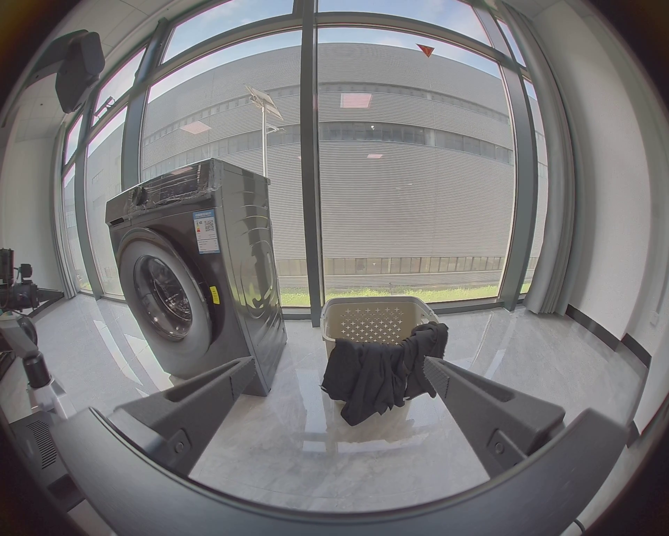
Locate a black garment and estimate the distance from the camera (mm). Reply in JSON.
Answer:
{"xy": [379, 370], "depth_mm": 443}

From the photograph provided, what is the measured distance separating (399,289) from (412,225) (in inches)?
16.50

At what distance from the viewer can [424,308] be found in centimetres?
61.0

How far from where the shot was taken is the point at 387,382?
449 mm

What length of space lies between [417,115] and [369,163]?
1.400ft

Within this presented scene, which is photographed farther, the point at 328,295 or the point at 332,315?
the point at 328,295

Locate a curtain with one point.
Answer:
(551, 209)

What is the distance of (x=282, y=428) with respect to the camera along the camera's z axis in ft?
1.600

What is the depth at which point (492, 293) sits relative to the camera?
45.75 inches

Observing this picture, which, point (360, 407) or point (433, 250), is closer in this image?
point (360, 407)

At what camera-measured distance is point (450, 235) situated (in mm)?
1026

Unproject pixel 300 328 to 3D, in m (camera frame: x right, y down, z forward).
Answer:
(-0.206, 0.367, 1.066)

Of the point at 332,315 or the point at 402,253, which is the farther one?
the point at 402,253

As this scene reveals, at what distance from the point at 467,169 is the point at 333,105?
2.893 ft

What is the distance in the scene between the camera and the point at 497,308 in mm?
1100

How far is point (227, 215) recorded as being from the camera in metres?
0.421

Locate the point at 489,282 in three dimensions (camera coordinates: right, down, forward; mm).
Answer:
(1183, 115, 1132)

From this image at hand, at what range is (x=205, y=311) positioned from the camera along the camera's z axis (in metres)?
0.414

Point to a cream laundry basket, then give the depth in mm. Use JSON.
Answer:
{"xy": [376, 317], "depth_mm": 712}

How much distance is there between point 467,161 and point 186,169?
1372 millimetres
